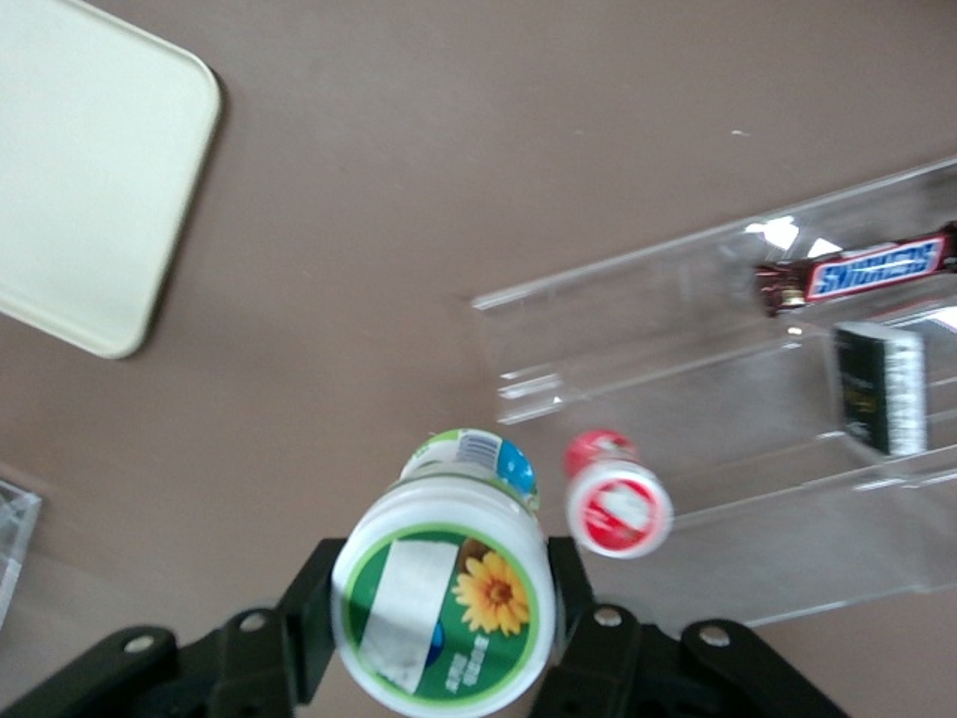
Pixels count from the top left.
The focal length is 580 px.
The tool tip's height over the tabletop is 34 centimeters.
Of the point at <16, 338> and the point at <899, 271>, the point at <899, 271> is higher.
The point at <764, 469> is 4 centimeters above the tabletop.
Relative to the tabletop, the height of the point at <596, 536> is 17 centimeters.
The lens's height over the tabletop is 48 centimeters.
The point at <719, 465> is 3 centimeters above the tabletop.
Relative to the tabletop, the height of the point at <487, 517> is 36 centimeters.
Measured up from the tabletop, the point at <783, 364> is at 4 centimeters.
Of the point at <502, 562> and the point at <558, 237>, the point at <558, 237> is lower.
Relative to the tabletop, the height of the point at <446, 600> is 36 centimeters.
